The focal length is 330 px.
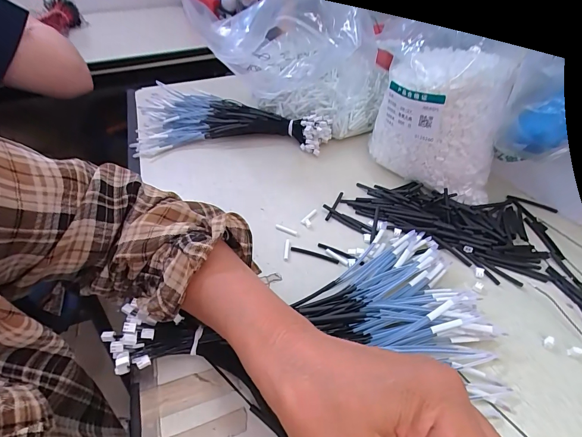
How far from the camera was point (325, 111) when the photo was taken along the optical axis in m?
0.476

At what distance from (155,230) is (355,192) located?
0.793 ft

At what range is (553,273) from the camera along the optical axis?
0.306 m

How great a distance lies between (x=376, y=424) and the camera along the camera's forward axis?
0.130m

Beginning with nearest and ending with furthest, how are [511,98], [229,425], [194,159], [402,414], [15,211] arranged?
[402,414], [15,211], [229,425], [511,98], [194,159]

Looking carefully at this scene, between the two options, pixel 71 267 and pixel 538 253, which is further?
pixel 538 253

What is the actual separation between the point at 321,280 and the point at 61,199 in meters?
0.204

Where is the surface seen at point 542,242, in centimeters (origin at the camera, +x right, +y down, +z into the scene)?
(25.2, 2.4, 33.2)

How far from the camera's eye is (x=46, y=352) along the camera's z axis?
0.210 meters

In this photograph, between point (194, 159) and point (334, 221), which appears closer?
point (334, 221)

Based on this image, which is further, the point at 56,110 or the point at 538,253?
the point at 56,110

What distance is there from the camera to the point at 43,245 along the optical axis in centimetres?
21.1

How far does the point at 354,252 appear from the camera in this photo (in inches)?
12.89

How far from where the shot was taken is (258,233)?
0.351 metres

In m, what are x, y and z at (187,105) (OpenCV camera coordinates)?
(-0.161, -0.176, 0.518)

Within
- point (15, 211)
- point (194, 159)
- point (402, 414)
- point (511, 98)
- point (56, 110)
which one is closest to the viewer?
point (402, 414)

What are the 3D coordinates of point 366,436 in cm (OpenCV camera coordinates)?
(2.9, 8.5, 12.8)

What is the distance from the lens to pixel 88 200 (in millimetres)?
234

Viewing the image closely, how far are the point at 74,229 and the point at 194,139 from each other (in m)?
0.294

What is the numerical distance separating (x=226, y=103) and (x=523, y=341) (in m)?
0.476

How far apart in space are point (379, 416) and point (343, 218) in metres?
0.247

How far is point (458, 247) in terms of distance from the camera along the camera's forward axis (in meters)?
0.328

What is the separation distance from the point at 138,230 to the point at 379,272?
7.91 inches
